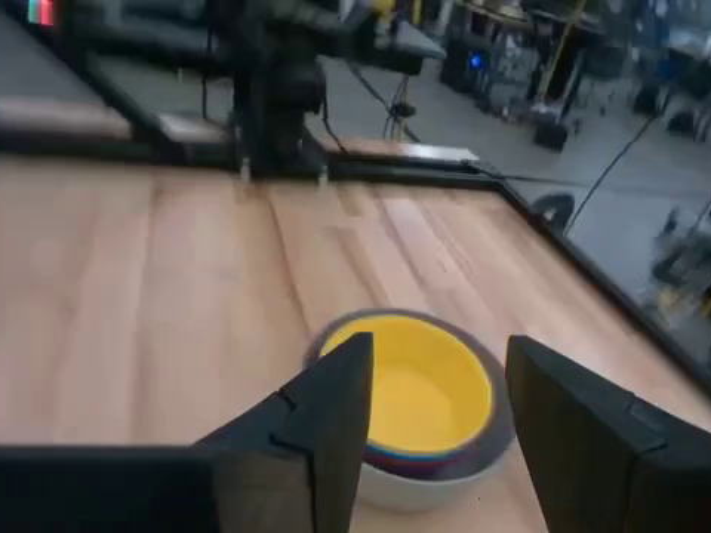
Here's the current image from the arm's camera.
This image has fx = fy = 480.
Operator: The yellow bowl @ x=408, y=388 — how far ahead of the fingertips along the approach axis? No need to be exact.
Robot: 204 mm
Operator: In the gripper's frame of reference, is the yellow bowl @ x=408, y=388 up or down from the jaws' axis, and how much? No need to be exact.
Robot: down 150 mm
